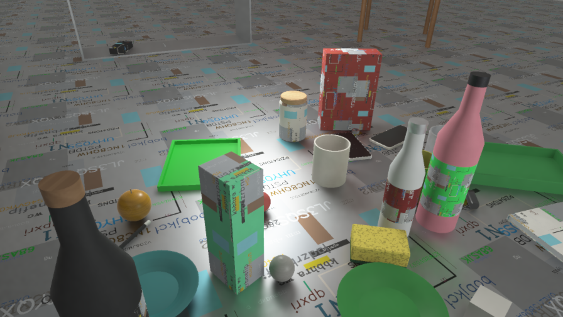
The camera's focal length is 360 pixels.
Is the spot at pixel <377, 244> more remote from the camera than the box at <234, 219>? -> yes
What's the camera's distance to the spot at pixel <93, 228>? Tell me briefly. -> Roughly 0.317 metres.
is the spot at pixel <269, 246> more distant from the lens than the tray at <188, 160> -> no
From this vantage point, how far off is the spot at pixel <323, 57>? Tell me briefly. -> About 0.998 metres from the camera.
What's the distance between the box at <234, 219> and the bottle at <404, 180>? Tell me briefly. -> They're about 0.302 metres apart.
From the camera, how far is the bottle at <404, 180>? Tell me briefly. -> That's 0.601 metres.
